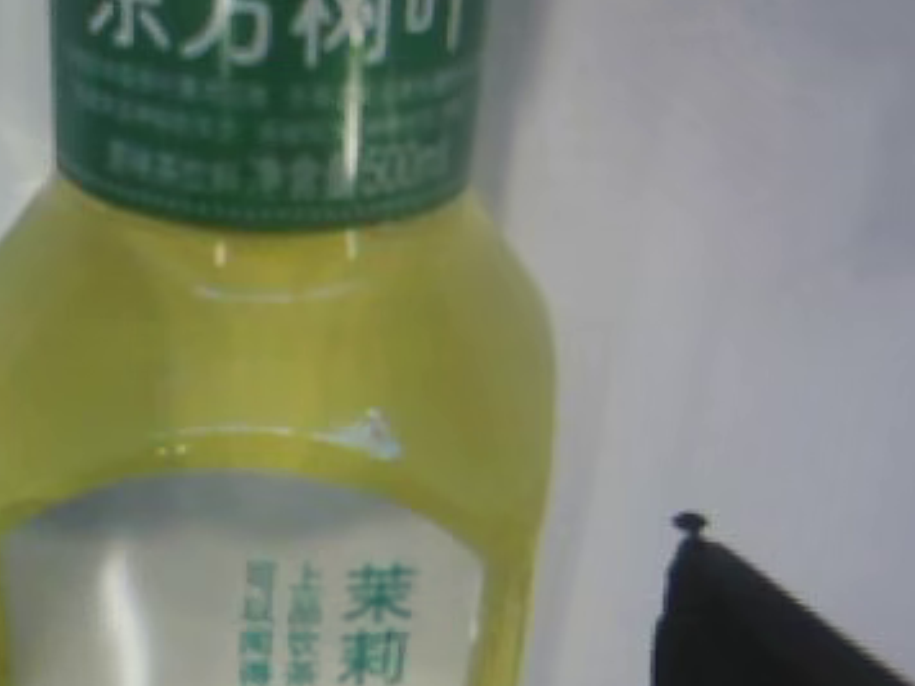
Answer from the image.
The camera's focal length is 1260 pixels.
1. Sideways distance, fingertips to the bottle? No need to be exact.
5 millimeters left
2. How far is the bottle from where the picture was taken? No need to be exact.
approximately 106 millimeters
